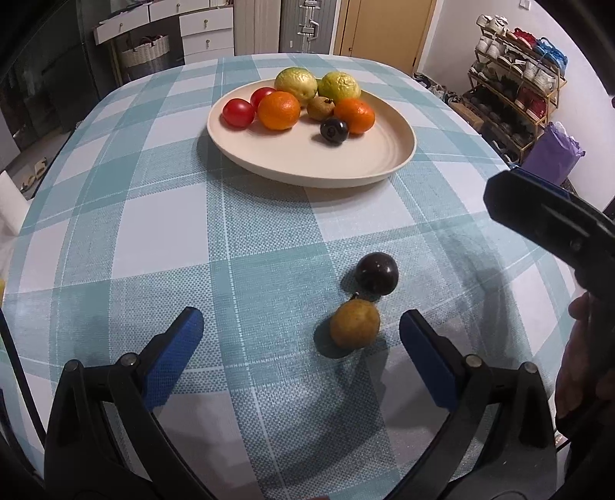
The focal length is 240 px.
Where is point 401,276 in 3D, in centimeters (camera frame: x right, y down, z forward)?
(6.4, 2.3, 14.3)

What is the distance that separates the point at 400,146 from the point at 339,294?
0.521ft

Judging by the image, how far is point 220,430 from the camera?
0.087 meters

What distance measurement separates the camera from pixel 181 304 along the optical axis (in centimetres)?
12.2

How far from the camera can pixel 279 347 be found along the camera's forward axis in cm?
11.6

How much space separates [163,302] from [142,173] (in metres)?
0.131

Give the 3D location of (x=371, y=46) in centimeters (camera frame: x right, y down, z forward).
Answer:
(65.4, -182.4, 159.3)

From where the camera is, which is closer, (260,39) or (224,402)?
(224,402)

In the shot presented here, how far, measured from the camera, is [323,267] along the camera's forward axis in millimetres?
143

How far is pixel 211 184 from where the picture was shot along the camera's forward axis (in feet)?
0.566

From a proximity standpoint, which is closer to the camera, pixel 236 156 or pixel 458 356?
pixel 458 356

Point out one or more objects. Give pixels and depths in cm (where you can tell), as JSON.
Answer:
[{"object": "desk", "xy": [154, 231], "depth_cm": 14.6}, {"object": "plate", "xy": [400, 154]}, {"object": "small pear", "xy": [354, 324], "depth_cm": 10.3}]

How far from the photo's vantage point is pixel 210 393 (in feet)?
0.321

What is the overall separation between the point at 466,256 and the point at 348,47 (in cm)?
231.2

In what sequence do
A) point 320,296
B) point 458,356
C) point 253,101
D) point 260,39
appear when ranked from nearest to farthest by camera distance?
point 458,356
point 320,296
point 253,101
point 260,39

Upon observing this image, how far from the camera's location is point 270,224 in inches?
6.16

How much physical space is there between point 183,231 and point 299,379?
118mm

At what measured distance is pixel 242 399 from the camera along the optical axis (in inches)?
3.88
